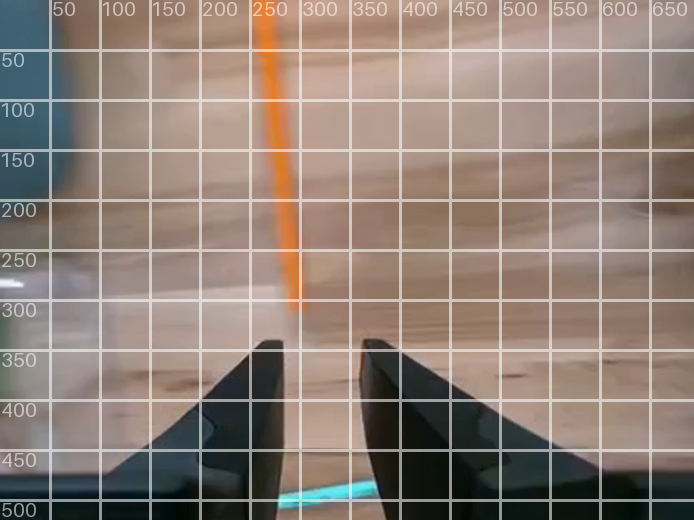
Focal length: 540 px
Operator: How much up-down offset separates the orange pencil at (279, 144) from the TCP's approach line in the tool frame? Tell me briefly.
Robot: Moving 20 mm up aligns it.
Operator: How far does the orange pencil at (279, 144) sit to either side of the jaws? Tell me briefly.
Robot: That's 10 mm to the left.
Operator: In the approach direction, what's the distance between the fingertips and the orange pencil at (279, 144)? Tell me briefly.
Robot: I'd say 175 mm.
